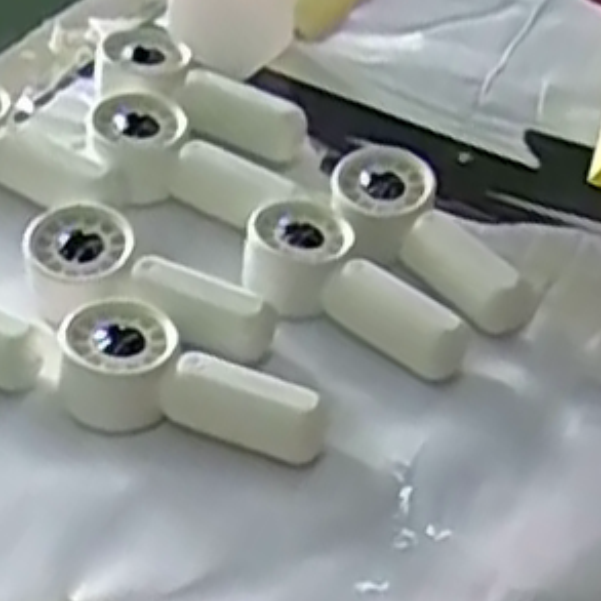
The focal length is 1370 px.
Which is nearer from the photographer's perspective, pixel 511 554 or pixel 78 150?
pixel 511 554

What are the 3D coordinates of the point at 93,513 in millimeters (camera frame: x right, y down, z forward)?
(-79, 81, 523)

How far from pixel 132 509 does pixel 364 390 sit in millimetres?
120

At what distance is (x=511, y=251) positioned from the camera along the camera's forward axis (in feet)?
2.189

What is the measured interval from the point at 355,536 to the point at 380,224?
0.161 meters

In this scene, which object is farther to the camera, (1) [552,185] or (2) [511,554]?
(1) [552,185]

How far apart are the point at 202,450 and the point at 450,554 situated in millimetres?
109

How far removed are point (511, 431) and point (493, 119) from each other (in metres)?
0.231

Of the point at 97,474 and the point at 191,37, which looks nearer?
the point at 97,474

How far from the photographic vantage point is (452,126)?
741 mm

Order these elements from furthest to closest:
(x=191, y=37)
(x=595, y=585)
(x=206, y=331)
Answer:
(x=191, y=37) → (x=206, y=331) → (x=595, y=585)

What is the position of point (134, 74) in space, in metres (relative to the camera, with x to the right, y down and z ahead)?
(-0.082, -0.112, 0.702)

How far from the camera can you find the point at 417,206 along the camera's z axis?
2.082 feet

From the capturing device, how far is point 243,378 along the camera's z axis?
1.788ft

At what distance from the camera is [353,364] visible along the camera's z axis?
23.59 inches

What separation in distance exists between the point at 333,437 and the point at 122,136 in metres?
0.192

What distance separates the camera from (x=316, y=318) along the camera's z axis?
1.981 ft

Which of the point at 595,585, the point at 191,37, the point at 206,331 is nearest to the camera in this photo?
the point at 595,585

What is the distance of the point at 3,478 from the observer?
0.536m

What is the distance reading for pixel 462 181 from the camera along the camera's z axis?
0.696 m

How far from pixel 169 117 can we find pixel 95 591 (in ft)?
0.860

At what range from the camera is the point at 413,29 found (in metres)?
0.804

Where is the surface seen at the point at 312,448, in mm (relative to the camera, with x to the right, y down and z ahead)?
(5, 59, 544)
